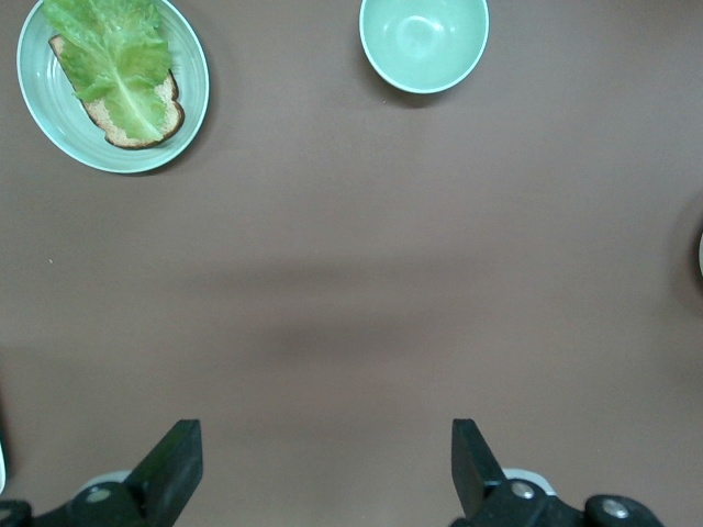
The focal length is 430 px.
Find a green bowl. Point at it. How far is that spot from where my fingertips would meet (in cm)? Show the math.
Where the fingertips would meet: pixel (328, 429), depth ≈ 16.4 cm
Green bowl: pixel (423, 44), depth ≈ 47.6 cm
Forward = object depth - fingertip depth = 47.6 - 16.4 = 31.2 cm
Right of the fingertips ≈ 8.7 cm
Down from the fingertips ≈ -31.4 cm
Total distance = √(forward² + right² + down²) = √(31.2² + 8.7² + (-31.4)²) = 45.1 cm
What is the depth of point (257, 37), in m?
0.48
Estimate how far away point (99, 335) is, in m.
0.54
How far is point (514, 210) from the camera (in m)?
0.53
